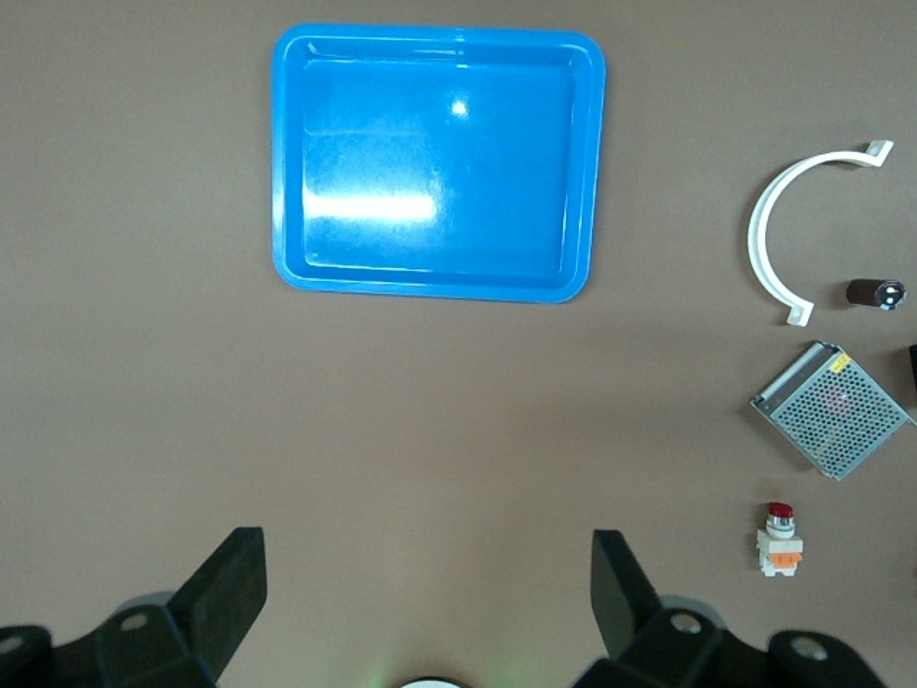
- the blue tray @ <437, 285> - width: 13.1 in
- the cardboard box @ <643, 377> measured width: cardboard box not found
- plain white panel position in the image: not found
